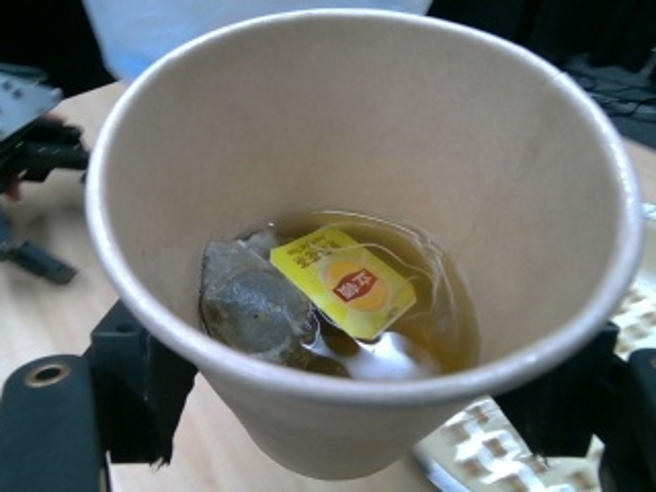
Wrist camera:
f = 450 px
The point at <21, 318> closer than the point at <93, 76>? -> Yep.
What is the distance between the camera and the point at <505, 458> in centimeters? Number only. -> 23
what is distance of the point at <654, 300> to the camera
Report lengths in centimeters. Number only. -> 32
I'm trying to figure out if the point at <101, 372> or the point at <622, 101> is closer to the camera. Which? -> point at <101, 372>
Estimate the real-world distance between the point at <93, 76> and the point at <654, 300>. Report lengths in centimeters. Number only. -> 146
